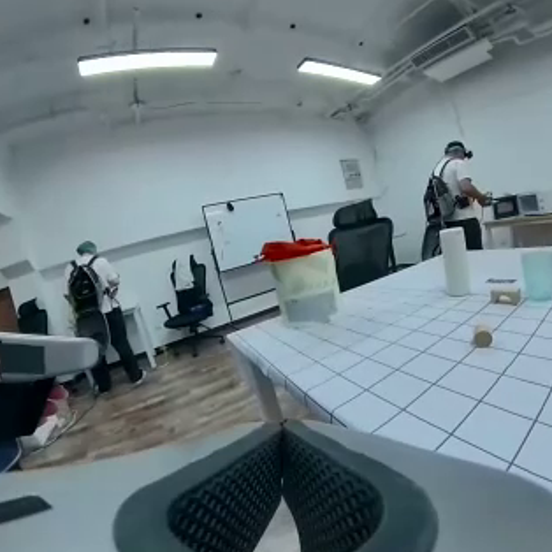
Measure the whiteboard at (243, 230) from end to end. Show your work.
True size ≈ 113.6 cm
Edges: (211, 239), (288, 220)
Size in pixels = √((288 - 211)² + (239 - 220)²) = 79 px
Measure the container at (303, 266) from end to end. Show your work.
True size ≈ 20.1 cm
Edges: (296, 242), (308, 320)
Size in pixels = √((308 - 296)² + (320 - 242)²) = 79 px
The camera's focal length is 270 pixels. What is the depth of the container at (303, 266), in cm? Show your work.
Depth = focal length × true size / size in pixels = 270 × 20.1 / 79 = 68.7 cm
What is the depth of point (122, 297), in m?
3.10
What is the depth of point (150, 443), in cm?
146.7
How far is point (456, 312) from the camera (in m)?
0.53
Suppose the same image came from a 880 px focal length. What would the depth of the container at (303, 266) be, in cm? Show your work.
Depth = focal length × true size / size in pixels = 880 × 20.1 / 79 = 223.9 cm
